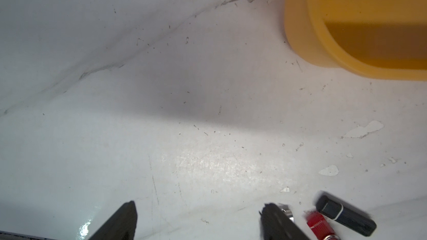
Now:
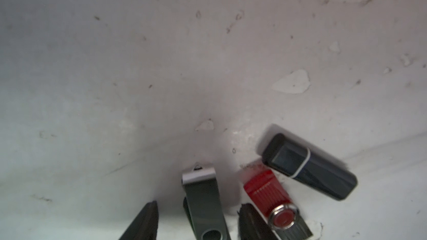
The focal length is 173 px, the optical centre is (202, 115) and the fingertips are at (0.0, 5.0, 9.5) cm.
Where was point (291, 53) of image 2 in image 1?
[327, 158]
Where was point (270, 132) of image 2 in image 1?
[319, 194]
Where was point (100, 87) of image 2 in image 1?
[239, 172]
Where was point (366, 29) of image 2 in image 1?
[365, 147]
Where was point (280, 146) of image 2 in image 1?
[325, 202]
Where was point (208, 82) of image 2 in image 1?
[287, 170]
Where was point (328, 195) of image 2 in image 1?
[359, 233]
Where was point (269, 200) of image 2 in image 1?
[322, 232]
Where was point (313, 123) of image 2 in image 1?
[344, 190]
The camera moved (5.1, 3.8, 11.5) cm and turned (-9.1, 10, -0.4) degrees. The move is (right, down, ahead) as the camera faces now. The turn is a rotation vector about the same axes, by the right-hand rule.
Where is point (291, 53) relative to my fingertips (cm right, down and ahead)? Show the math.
Match in image 1: (327, 158)
Lens distortion: small, but non-square pixels can throw off triangulation
Depth by eye ≈ 7.8 cm
Right of the camera ≈ 4.1 cm
Down from the camera ≈ -2.6 cm
From the fingertips = (right, down, depth) - fingertips = (4.1, -2.6, 7.8) - (0.0, 5.0, 9.5) = (4.1, -7.6, -1.7) cm
Between the fingers? no
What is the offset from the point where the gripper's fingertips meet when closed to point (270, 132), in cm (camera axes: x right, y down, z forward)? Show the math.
Match in image 1: (319, 194)
Lens distortion: small, but non-square pixels can throw off triangulation
Depth by eye ≈ 9.1 cm
Right of the camera = (x - centre x) × depth / focal length = (270 - 202) × 9.1 / 173 = 3.6 cm
Down from the camera = (y - centre y) × depth / focal length = (132 - 115) × 9.1 / 173 = 0.9 cm
From the fingertips = (right, down, depth) - fingertips = (3.6, 0.9, 9.1) - (0.0, 5.0, 9.5) = (3.6, -4.1, -0.4) cm
Between the fingers? no
